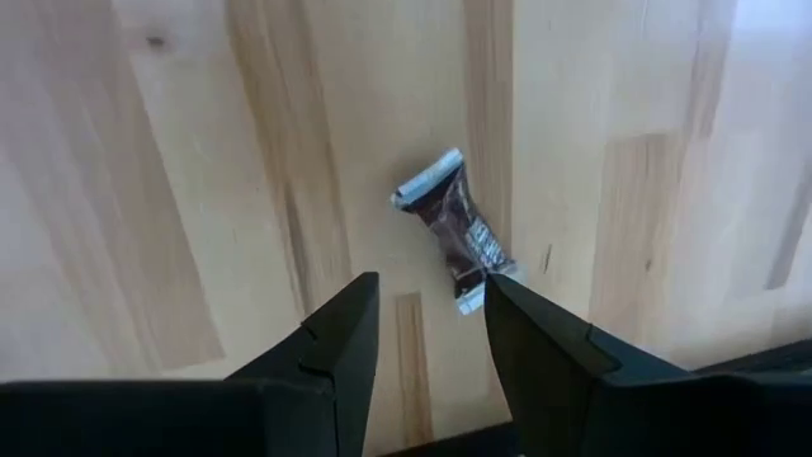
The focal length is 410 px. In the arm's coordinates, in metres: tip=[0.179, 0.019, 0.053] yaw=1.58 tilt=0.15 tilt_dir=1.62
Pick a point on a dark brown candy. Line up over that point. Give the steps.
Dark brown candy: pixel (453, 234)
Where the gripper would land: (405, 217)
Error right in the picture: about 0.017 m
Error up in the picture: about -0.003 m
Picture right, in the arm's axes = (cos(yaw), sin(yaw)) = (cos(1.58), sin(1.58)) = (-0.009, 1.000)
Picture up, in the arm's axes = (-sin(yaw), cos(yaw)) = (-1.000, -0.009)
Move = error right * picture right + error up * picture up = 0.017 * (-0.009, 1.000) + (-0.003) * (-1.000, -0.009) = (0.003, 0.017) m
Target = tip + move = (0.179, 0.019) + (0.003, 0.017) = (0.182, 0.036) m
Length of the move = sqrt(0.003^2 + 0.017^2) = 0.017 m
Already lined up (within 0.02 m)? 0.017 < 0.02, so yes
